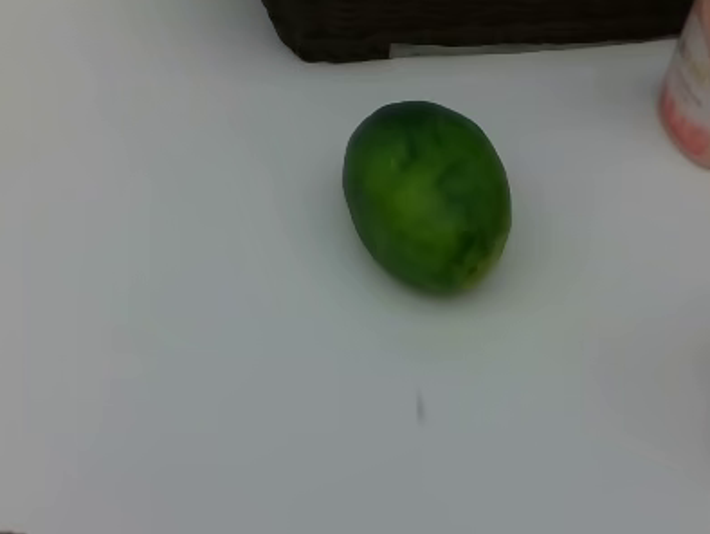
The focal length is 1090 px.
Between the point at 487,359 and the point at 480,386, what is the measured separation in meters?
0.013

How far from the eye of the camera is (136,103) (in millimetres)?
522

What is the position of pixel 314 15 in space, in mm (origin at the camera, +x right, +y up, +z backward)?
(-19, 116, -507)

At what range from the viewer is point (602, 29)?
53.1 centimetres

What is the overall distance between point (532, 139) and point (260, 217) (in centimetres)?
13.3

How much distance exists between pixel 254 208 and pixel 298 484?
0.448 ft

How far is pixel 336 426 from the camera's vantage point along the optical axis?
0.415 metres

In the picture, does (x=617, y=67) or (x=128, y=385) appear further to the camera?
(x=617, y=67)

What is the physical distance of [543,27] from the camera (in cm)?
52.6

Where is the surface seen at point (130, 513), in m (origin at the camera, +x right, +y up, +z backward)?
(-0.080, -0.088, -0.390)

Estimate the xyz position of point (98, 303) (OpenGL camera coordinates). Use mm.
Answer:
(-105, -15, -448)

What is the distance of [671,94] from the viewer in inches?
19.37

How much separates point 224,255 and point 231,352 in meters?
0.051

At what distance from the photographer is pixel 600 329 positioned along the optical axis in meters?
0.445

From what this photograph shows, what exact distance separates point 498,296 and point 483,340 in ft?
0.074

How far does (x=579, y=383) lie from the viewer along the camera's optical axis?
16.88 inches

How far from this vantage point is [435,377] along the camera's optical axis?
16.89 inches

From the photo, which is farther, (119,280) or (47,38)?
(47,38)

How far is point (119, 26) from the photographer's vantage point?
1.826ft

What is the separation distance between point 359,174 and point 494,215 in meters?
0.057
